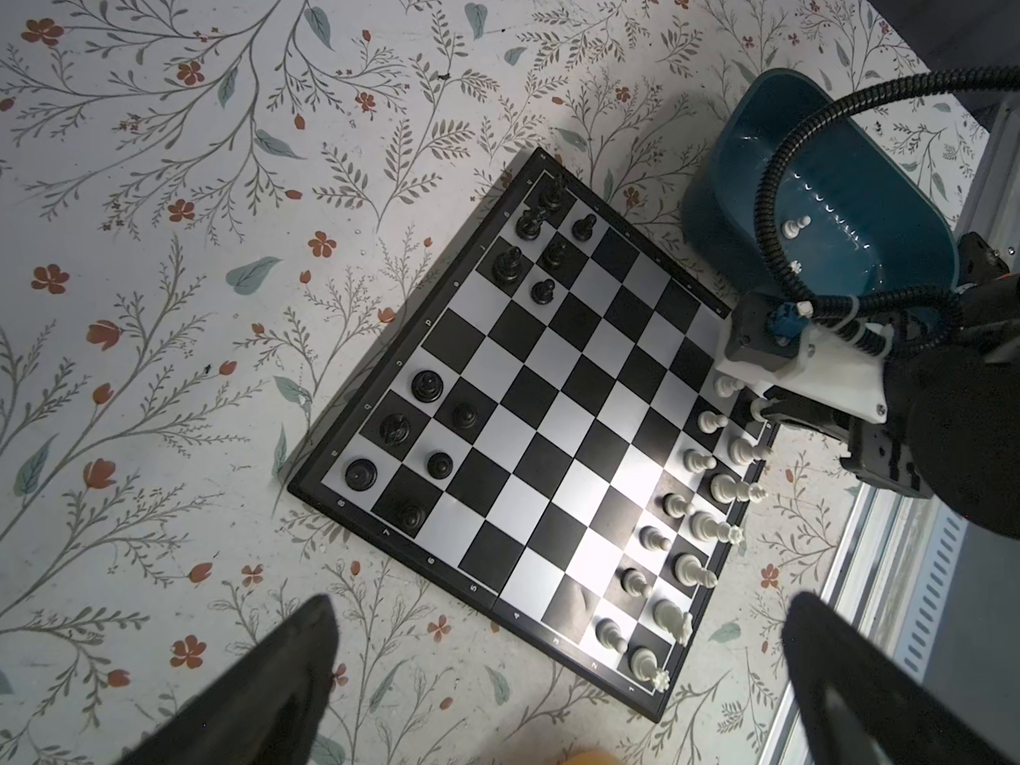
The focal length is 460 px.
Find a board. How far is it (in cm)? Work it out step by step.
Pixel: (584, 374)
Opposite edges: (472, 605), (688, 275)
Apparent size = sqrt((688 - 472)**2 + (605 - 275)**2) = 394 px
Real size ~ 27.8 cm
Depth = focal length * real size / apparent size = 460 * 27.8 / 394 = 32.5 cm
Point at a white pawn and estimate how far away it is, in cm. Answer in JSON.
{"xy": [607, 631], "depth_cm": 30.4}
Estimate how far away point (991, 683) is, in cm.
42.8
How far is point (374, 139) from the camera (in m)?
0.329
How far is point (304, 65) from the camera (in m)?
0.322
